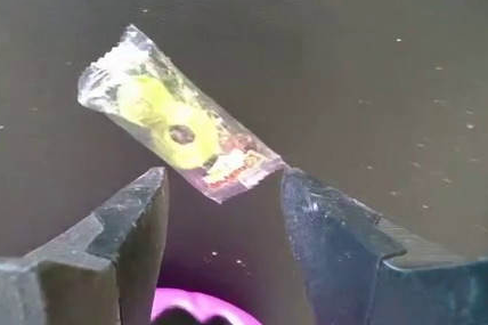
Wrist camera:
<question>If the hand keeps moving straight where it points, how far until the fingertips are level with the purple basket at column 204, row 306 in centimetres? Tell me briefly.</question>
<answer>3.3 centimetres from the fingertips.</answer>
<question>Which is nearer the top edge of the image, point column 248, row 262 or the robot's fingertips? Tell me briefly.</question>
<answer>The robot's fingertips are closer to the top edge than point column 248, row 262.</answer>
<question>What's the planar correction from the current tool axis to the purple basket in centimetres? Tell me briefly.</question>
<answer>0.6 centimetres left and 8.1 centimetres down.</answer>
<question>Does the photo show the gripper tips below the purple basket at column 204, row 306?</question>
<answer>No.</answer>
